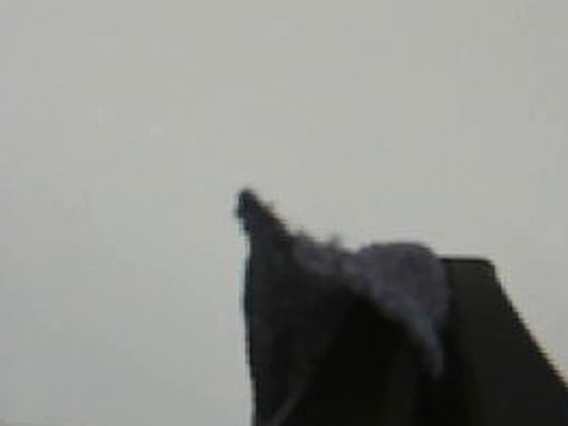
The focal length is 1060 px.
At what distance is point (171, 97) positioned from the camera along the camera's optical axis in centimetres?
62.7

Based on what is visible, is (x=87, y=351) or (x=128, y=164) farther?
(x=128, y=164)

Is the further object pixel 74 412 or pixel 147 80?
pixel 147 80

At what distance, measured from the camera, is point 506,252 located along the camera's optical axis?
27.51 inches

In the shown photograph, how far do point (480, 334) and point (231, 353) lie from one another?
1.478ft

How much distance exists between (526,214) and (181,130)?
0.856 feet

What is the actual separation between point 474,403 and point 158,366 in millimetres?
441

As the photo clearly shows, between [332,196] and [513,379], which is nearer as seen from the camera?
[513,379]

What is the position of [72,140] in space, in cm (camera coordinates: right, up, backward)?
(-10.9, 3.9, -57.3)

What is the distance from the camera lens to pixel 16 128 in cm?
55.9

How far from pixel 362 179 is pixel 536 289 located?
137 millimetres

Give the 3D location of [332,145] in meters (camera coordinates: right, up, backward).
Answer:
(0.030, 0.042, -0.675)

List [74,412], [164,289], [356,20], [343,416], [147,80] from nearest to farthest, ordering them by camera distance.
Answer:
[343,416] → [74,412] → [164,289] → [147,80] → [356,20]

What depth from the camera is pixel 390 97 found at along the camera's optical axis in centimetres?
73.7

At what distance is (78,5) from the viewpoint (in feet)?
2.08

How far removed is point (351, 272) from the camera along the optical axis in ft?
0.35

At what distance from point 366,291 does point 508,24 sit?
0.82 metres

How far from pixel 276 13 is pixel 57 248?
269mm

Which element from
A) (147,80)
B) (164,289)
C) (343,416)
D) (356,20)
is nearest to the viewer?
(343,416)

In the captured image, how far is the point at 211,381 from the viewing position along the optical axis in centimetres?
52.9

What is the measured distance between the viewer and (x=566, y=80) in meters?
0.88

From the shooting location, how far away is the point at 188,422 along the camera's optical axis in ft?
1.68

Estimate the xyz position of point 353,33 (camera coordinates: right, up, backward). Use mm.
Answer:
(49, 129, -763)
